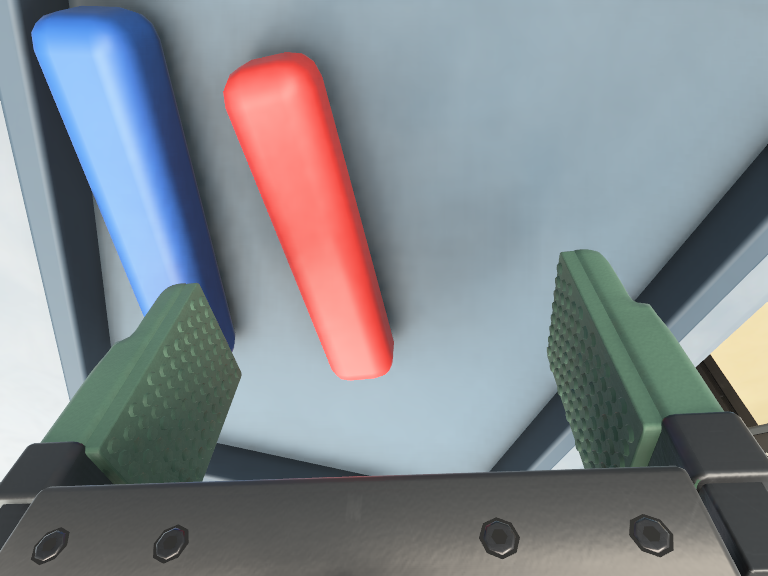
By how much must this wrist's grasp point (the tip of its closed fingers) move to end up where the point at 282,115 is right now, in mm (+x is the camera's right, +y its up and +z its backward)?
(-25, 54, 13)

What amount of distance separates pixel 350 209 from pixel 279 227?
2.2 cm

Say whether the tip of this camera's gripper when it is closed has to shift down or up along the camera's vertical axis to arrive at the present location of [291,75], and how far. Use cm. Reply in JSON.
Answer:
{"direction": "up", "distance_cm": 6.2}

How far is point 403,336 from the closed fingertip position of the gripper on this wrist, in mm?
68

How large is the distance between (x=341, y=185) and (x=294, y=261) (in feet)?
0.098

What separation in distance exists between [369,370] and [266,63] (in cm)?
11.0

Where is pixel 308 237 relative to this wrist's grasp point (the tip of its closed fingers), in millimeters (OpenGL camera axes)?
(-22, 25, -9)

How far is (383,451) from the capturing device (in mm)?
253

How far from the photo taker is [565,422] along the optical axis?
0.661 ft

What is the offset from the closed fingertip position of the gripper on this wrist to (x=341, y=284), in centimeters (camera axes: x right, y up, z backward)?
(-1.3, 1.0, -2.0)

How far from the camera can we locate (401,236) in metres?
0.166

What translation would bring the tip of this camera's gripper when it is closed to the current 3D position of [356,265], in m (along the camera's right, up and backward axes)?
(-0.008, 0.017, -0.018)

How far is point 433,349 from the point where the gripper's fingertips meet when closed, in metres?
0.076

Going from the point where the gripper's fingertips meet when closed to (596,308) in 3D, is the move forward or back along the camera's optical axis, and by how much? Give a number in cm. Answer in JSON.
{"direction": "back", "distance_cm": 3.5}

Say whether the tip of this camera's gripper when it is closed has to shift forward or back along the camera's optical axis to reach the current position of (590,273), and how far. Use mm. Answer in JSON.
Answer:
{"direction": "back", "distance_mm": 27}

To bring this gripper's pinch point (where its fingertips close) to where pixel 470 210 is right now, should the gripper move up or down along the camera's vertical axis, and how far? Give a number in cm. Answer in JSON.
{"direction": "up", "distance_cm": 3.6}

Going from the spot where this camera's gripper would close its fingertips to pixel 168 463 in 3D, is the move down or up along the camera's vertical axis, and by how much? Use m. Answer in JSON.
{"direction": "down", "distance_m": 0.031}

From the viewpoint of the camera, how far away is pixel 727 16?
0.119m

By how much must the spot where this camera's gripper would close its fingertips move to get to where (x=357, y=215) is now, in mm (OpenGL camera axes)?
(-8, 33, -18)

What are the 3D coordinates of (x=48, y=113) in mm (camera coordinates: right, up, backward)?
(-96, 50, -131)
